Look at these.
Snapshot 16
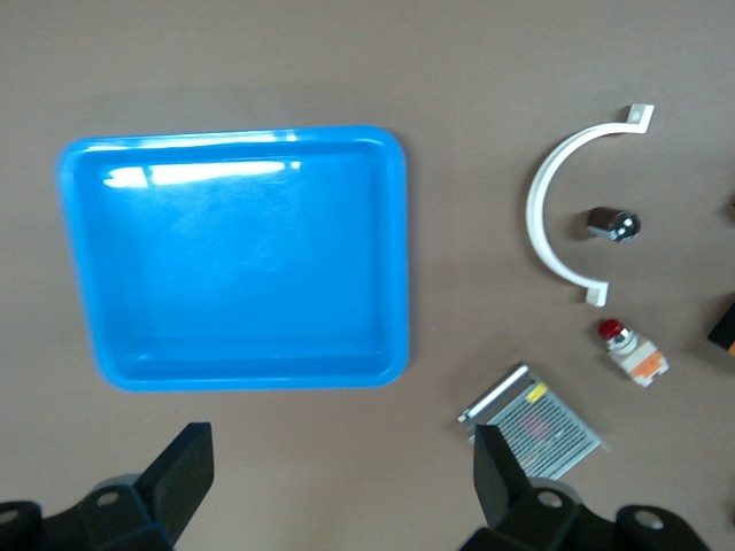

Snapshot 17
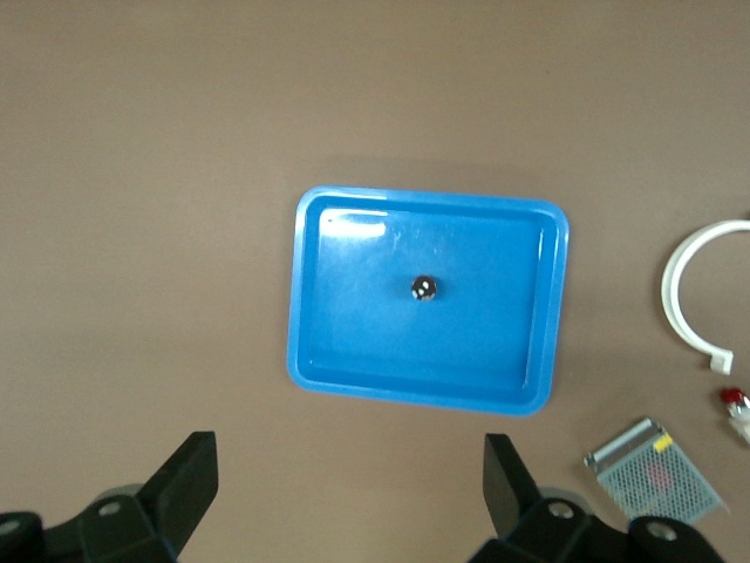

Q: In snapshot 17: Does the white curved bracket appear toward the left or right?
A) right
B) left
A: A
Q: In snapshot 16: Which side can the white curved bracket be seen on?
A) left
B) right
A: B
